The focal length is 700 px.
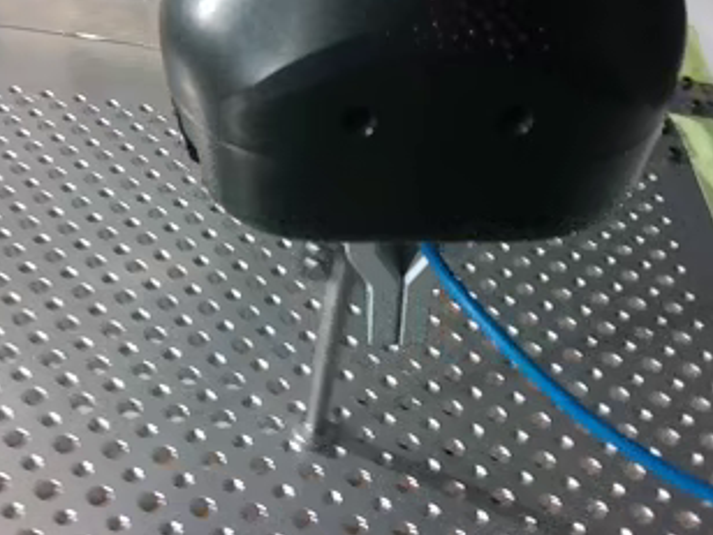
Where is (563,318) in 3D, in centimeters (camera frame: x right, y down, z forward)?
(10.6, 2.6, 36.3)

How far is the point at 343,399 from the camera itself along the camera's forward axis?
313 mm

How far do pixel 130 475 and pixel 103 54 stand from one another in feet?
1.00

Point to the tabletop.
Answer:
(21, 281)

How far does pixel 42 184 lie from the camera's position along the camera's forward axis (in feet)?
1.25

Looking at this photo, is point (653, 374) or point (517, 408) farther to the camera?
point (653, 374)

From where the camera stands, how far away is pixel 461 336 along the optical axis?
34.5 cm

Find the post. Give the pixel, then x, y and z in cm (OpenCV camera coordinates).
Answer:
[318,376], at (-1.4, 4.1, 26.5)

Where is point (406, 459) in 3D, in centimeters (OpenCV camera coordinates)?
(2.1, 8.2, 29.8)

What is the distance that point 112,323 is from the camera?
327mm

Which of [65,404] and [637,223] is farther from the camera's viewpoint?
[637,223]

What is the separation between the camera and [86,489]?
0.891 feet

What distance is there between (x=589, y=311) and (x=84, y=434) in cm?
25.2

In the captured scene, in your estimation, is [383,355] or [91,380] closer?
[91,380]

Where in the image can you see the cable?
[568,406]

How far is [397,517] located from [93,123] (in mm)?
290

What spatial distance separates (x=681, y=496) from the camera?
30.2 centimetres

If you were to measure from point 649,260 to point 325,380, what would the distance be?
0.23 metres

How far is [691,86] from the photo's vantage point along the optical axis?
529mm

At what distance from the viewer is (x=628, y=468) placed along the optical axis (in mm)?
308
